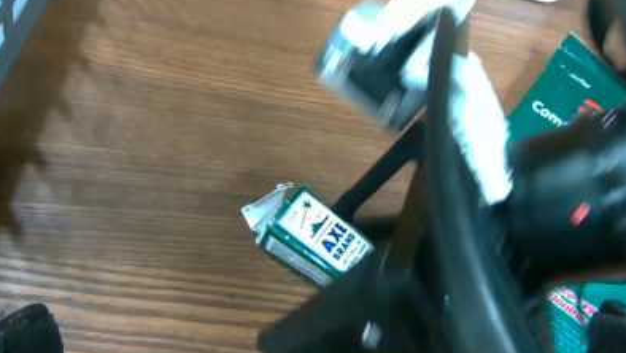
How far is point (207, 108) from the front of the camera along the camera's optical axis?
1.015 ft

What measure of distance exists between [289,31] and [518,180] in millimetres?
239

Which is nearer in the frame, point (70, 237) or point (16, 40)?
point (70, 237)

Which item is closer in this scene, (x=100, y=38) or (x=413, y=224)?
(x=413, y=224)

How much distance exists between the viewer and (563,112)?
373 millimetres

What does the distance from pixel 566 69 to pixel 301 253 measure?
0.953 ft

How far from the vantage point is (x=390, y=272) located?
0.15 m

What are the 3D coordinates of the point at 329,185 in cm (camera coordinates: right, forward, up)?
(1.0, 30.3, -0.5)

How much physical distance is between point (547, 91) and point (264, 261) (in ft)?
0.84

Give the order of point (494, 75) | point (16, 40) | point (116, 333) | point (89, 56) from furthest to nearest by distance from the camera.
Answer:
1. point (494, 75)
2. point (89, 56)
3. point (16, 40)
4. point (116, 333)

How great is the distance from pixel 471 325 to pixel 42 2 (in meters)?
0.31

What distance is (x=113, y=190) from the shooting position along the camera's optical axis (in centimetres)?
26.5

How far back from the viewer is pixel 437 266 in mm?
154

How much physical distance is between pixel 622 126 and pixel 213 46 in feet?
0.83

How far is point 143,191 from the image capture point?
0.27m

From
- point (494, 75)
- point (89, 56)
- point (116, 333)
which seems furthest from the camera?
point (494, 75)

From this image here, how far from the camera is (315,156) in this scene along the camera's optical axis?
31.2cm

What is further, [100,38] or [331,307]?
[100,38]

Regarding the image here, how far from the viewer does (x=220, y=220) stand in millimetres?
272

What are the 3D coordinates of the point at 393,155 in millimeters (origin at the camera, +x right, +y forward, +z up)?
(38, 245, 10)

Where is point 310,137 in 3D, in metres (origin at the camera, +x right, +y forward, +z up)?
(-0.001, 0.319, 0.024)

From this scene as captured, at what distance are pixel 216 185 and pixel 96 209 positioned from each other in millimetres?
61

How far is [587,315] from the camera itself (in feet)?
0.94
